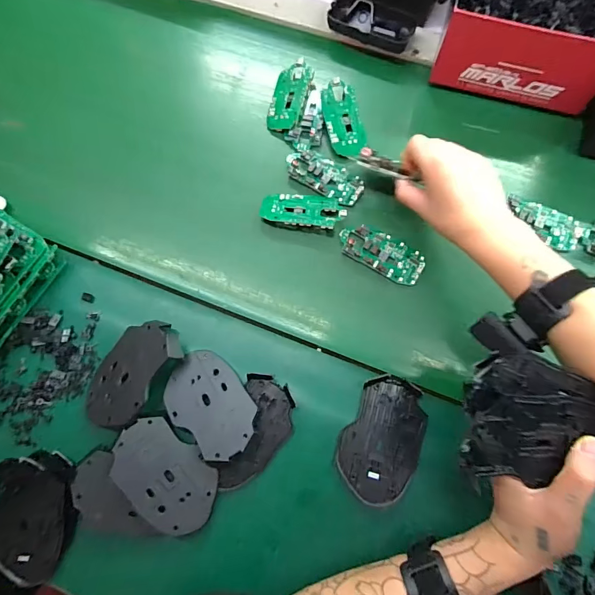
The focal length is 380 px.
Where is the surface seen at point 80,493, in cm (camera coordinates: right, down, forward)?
(-20.3, 18.4, 35.2)

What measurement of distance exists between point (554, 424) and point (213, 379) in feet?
0.949

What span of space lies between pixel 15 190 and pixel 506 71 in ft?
2.010

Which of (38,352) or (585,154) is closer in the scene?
(38,352)

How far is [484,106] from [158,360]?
0.505 meters

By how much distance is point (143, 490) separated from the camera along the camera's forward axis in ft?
1.145

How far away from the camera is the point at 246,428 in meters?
0.356

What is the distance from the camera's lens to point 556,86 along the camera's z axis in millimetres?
435

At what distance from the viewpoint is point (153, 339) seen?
14.92 inches

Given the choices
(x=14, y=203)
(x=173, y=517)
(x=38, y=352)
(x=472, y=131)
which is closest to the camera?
(x=173, y=517)

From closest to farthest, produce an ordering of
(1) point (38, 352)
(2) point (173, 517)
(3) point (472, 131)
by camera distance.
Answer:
(2) point (173, 517) → (1) point (38, 352) → (3) point (472, 131)

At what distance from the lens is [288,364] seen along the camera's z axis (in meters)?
0.398

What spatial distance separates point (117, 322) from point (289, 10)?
1.569ft

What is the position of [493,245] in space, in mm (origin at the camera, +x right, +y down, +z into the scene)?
(173, -46, 332)

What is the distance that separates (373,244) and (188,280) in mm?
214

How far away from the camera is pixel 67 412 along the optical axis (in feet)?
1.280

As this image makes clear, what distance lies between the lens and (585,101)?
441 mm

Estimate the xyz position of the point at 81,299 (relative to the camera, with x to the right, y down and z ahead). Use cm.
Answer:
(-24.1, 0.2, 41.9)

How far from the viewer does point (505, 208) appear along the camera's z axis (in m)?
0.352

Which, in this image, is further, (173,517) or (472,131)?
(472,131)

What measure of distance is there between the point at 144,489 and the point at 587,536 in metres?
0.413

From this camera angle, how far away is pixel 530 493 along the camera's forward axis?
27.8 cm
